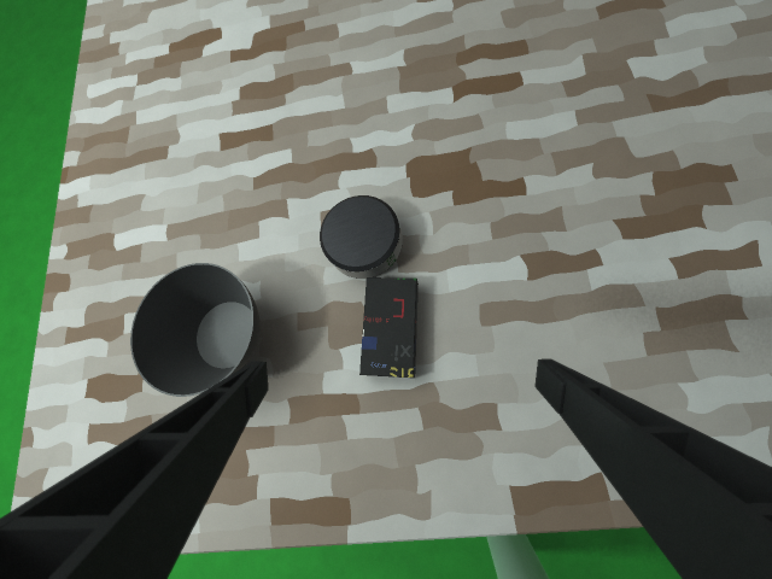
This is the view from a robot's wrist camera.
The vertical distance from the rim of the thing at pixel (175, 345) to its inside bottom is 59 mm.
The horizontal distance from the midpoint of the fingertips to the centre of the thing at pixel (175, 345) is 224 mm.
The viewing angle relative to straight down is 17°.
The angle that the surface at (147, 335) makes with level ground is 72°.
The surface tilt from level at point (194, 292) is 64°.
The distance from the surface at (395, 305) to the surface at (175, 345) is 239 mm.
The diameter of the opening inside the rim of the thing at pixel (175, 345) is 124 mm.
